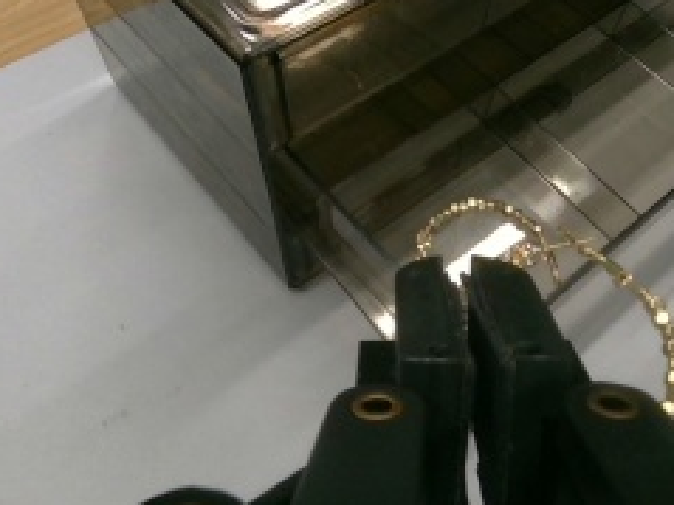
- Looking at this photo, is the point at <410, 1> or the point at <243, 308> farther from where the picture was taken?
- The point at <243, 308>.
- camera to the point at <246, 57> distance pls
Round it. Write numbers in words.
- Five inches.
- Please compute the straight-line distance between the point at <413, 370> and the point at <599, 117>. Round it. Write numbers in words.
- Nine inches.
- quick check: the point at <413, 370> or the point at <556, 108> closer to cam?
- The point at <413, 370>.
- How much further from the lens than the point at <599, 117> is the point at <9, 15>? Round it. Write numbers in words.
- Three inches.
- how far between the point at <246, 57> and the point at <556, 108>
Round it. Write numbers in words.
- Seven inches.
